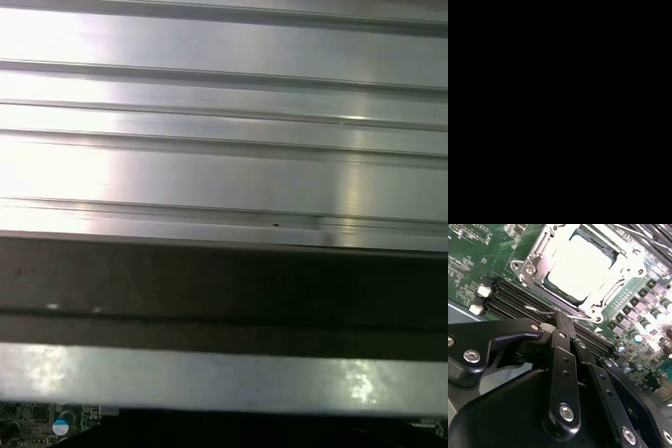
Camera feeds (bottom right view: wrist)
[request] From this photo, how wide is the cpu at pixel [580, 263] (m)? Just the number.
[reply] 0.043
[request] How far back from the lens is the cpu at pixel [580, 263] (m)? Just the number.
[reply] 0.151
